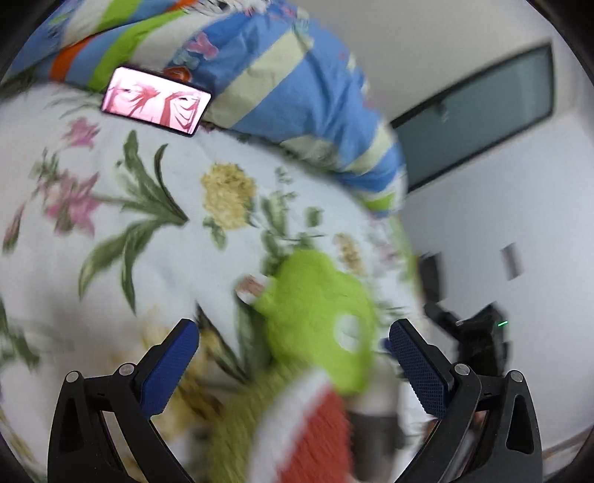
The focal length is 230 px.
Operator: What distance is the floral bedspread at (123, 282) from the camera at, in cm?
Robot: Roughly 16.4 cm.
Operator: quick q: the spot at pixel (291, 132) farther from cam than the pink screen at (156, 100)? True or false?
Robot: True.
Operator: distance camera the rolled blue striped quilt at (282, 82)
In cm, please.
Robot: Roughly 25.3 cm.
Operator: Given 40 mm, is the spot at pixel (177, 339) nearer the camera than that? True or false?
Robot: False.
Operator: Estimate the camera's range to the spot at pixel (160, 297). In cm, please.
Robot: Roughly 18.6 cm.
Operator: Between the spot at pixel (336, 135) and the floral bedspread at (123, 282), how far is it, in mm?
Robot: Roughly 351 mm.
